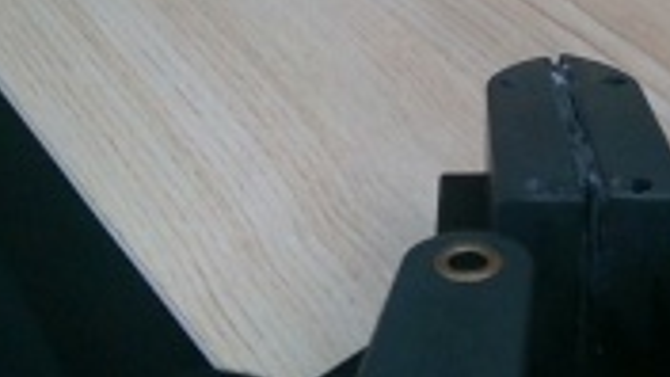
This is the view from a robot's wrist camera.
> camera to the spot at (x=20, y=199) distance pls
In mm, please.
Estimated at 167mm.
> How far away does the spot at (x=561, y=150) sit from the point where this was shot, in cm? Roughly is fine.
The spot at (x=561, y=150) sits about 8cm away.
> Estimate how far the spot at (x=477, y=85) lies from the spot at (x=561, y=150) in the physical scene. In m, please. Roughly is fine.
Roughly 0.07m in a straight line.
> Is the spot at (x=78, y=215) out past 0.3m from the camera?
Nope.
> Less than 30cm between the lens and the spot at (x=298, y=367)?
Yep.
